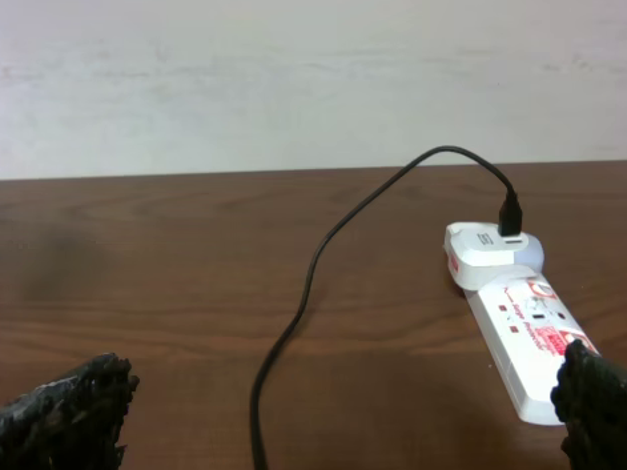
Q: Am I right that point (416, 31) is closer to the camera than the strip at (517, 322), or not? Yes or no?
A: no
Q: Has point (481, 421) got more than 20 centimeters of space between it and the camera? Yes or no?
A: yes
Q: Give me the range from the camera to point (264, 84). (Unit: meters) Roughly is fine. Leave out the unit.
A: 0.56
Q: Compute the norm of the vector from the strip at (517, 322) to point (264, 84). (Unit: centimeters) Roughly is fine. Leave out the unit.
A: 42
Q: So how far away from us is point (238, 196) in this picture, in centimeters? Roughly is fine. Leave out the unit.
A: 56
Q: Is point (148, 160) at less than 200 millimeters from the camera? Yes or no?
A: no
